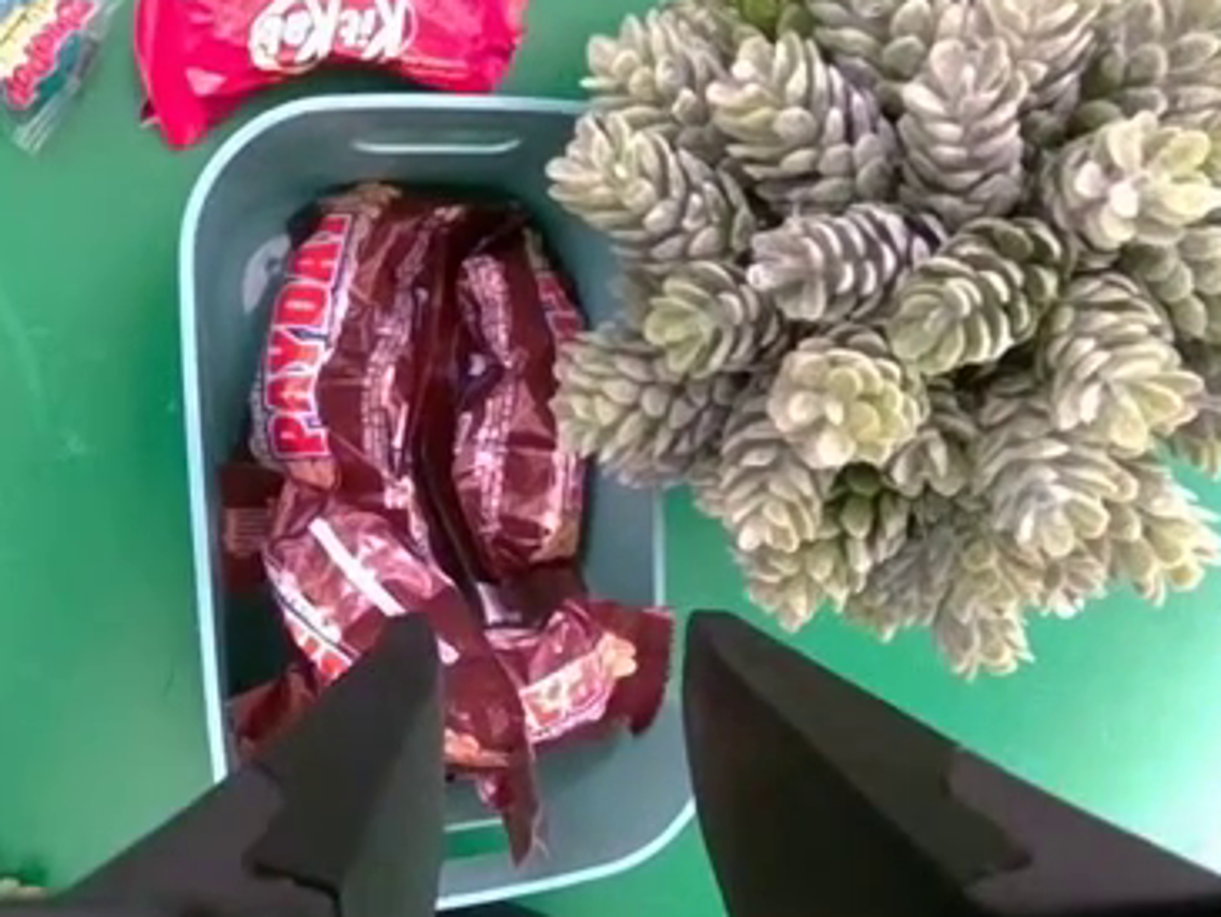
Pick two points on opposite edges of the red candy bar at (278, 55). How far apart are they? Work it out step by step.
Actual size ≈ 7.9 cm
Edge pixels: (137, 50), (505, 65)
Size in pixels = √((505 − 137)² + (65 − 50)²) = 368 px
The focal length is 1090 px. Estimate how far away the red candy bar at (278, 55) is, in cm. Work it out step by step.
Depth = focal length × actual size ÷ size in pixels = 1090 × 7.9 ÷ 368 = 23.4 cm
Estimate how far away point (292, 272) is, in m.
0.229
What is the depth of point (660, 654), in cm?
23.9
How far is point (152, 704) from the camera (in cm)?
25.2
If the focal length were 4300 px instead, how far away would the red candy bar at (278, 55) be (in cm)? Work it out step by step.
Depth = focal length × actual size ÷ size in pixels = 4300 × 7.9 ÷ 368 = 92.3 cm
